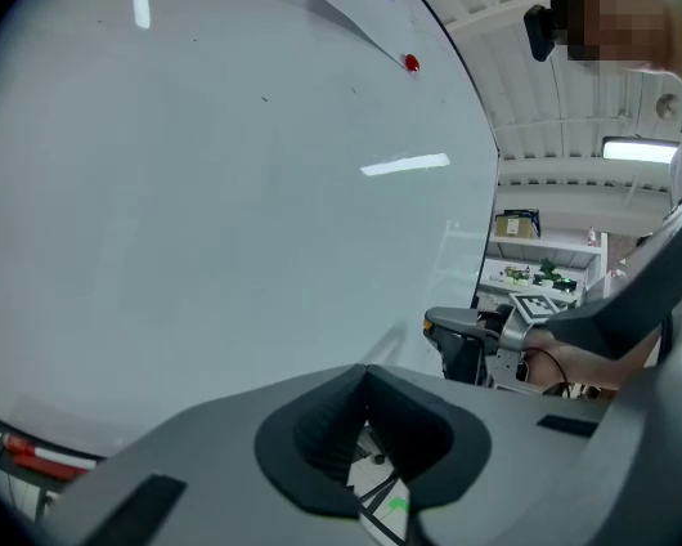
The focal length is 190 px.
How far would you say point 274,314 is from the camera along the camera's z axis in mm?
173

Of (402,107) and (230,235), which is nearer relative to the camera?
(230,235)

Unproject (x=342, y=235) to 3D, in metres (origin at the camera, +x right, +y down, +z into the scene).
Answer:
(0.002, -0.040, 0.202)

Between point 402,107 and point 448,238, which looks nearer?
point 402,107

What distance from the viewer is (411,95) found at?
22.2 cm

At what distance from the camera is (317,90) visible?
0.487 ft

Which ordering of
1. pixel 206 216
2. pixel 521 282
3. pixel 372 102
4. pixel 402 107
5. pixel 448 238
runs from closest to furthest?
pixel 206 216, pixel 372 102, pixel 402 107, pixel 448 238, pixel 521 282

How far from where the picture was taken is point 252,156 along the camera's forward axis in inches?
5.34

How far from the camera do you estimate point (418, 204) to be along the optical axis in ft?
0.90

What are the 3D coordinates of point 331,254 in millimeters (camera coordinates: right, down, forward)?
(-10, -19, 198)

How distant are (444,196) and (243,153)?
0.33m

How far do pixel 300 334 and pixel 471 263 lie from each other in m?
0.50

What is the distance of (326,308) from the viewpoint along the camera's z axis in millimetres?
206

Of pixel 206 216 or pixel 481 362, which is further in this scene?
pixel 481 362

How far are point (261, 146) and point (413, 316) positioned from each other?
1.052 ft

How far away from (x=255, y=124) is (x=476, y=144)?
571mm

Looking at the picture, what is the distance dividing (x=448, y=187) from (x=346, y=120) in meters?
0.25

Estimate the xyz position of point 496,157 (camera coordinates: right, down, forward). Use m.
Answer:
(0.587, -0.448, 0.540)

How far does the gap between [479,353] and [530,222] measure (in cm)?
207.3

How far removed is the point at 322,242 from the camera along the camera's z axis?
7.44 inches

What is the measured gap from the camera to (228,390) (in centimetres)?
15.6

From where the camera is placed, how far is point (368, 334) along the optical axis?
0.841 feet

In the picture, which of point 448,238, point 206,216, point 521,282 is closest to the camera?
point 206,216
